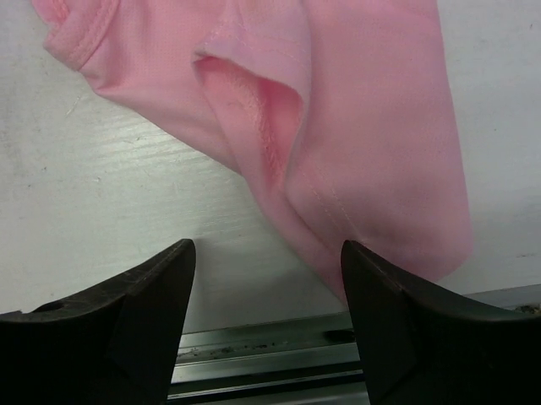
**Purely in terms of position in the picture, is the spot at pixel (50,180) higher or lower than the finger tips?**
Higher.

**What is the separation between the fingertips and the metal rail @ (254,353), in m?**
0.059 m.

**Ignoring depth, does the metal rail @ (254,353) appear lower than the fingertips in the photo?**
Yes.

